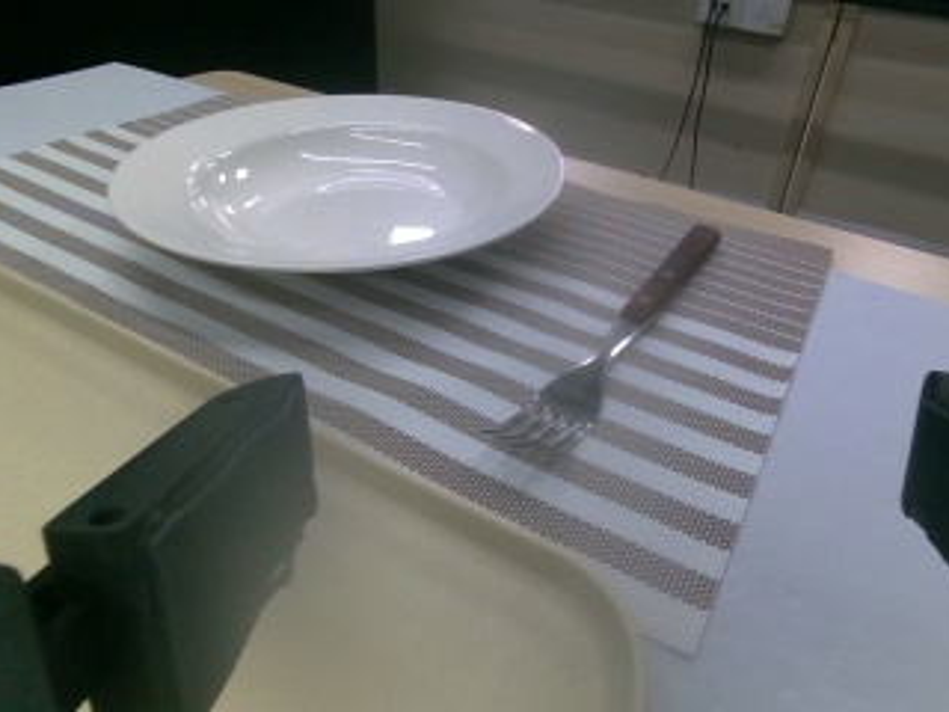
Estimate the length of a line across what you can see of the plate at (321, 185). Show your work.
Actual size ≈ 20.1 cm
Opposite edges: (111, 183), (559, 183)
Apparent size = 559 - 111 = 448 px
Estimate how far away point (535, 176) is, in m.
0.324
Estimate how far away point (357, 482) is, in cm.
19.6
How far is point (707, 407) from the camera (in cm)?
24.1
